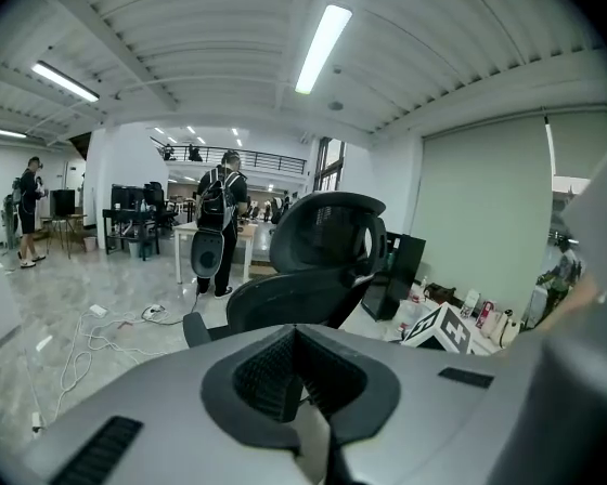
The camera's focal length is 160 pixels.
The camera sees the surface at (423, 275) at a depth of 2.07 metres.
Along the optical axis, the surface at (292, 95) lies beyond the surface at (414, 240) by 0.36 metres.
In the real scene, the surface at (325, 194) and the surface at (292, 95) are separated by 2.85 metres, point to point.
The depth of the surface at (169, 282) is 1.77 metres.
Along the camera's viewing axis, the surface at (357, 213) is 0.34 metres out.
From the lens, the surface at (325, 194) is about 0.29 metres away.
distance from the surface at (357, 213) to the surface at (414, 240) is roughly 1.80 metres
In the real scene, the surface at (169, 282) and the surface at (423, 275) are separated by 3.54 metres, point to point.
